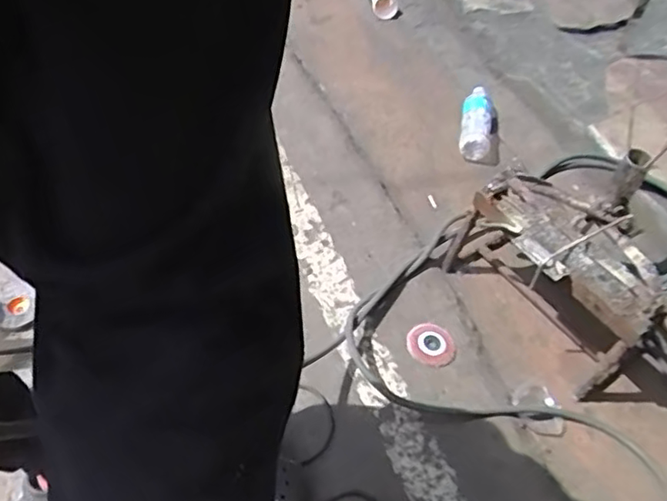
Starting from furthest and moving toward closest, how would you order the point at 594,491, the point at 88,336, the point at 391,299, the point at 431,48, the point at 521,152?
the point at 431,48 > the point at 521,152 > the point at 391,299 > the point at 594,491 > the point at 88,336

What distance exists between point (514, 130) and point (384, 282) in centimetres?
56.2

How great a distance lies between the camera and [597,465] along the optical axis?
1.10 metres

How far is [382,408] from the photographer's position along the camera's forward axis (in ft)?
3.64

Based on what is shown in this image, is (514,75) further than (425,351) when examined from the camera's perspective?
Yes

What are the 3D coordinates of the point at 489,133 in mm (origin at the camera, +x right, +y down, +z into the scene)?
(397, -297, 1555)

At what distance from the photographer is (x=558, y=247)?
110.3cm

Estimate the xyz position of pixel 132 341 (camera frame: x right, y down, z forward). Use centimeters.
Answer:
(-8.0, 3.6, 24.3)

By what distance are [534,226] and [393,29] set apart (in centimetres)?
95.1

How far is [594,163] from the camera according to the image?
1398mm

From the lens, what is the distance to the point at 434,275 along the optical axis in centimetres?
135.4

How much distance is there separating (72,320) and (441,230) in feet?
3.97

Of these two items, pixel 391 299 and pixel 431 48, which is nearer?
pixel 391 299

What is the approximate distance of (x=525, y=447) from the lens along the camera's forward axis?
1139 mm

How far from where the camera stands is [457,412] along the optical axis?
1.12m

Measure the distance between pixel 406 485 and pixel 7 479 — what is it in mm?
658

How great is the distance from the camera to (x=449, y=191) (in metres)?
1.50

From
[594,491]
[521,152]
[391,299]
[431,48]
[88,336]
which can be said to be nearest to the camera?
[88,336]

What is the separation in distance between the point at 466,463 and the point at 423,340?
246 millimetres

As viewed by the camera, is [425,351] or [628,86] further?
[628,86]

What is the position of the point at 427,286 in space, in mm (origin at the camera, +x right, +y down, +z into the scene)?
(203, 78, 1321)

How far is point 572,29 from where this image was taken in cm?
155.2

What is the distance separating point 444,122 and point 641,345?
2.412 feet
